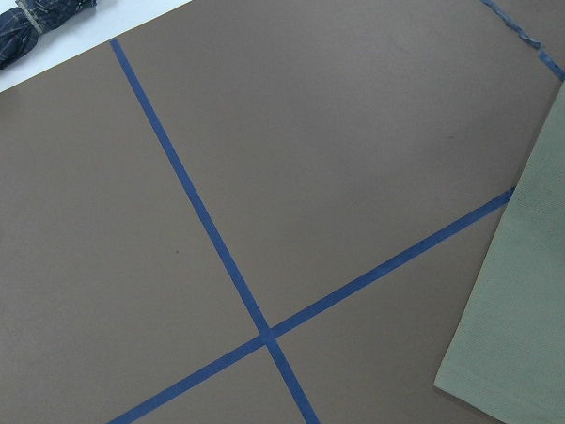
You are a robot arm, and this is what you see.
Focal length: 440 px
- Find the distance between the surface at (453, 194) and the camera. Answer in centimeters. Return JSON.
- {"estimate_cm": 42.9}
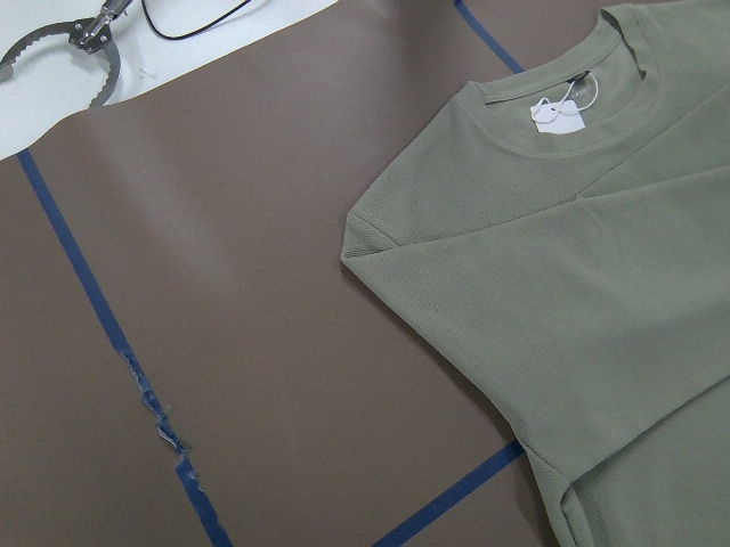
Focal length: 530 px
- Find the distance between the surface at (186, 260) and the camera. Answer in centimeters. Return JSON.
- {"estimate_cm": 39.7}
